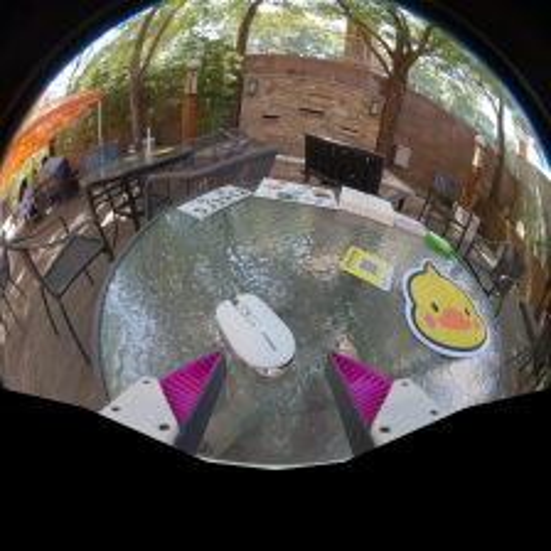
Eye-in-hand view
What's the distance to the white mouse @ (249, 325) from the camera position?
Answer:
It's roughly 8.2 inches from the lens.
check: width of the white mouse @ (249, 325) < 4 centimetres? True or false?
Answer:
false
